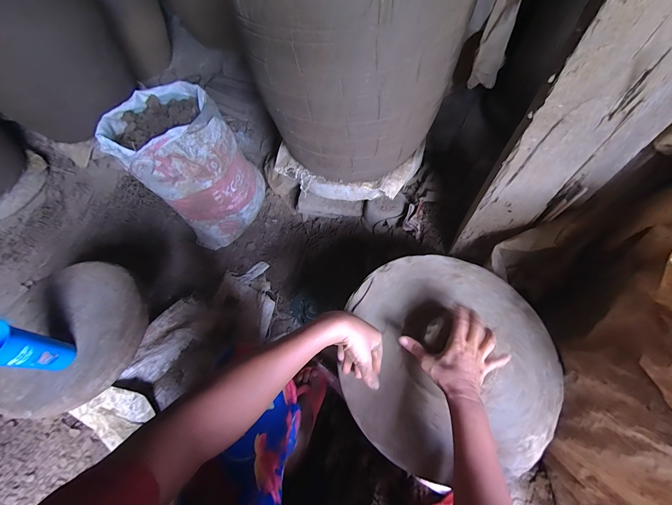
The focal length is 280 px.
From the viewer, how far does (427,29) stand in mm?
407

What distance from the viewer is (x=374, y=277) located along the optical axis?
0.54 meters

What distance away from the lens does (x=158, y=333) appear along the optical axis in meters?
0.78

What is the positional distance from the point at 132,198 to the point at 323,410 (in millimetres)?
984

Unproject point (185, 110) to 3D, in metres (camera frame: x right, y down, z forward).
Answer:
(-0.402, -0.377, 0.758)

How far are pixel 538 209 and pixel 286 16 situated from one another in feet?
1.67

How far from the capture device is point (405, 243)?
0.79m

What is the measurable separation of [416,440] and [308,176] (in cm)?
60.0

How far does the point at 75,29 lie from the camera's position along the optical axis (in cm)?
76.8

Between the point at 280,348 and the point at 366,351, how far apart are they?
0.364 ft

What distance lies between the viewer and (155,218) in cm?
105.0

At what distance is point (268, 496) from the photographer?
0.36 meters

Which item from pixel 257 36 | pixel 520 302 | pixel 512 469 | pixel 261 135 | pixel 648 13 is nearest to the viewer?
pixel 648 13

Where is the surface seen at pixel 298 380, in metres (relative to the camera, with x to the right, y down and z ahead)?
(-0.094, 0.321, 0.715)

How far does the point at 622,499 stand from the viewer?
1.366 ft

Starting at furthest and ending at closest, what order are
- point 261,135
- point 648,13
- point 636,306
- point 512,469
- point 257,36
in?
1. point 261,135
2. point 257,36
3. point 512,469
4. point 636,306
5. point 648,13

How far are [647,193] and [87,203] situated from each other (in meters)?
1.52

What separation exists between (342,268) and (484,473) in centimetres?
56.8

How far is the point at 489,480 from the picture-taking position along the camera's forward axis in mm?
293

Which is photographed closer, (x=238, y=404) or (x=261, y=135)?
(x=238, y=404)

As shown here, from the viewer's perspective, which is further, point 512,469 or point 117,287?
point 117,287

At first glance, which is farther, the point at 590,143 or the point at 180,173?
the point at 180,173

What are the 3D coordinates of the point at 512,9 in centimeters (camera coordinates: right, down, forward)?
(45.9, -63.1, 74.0)
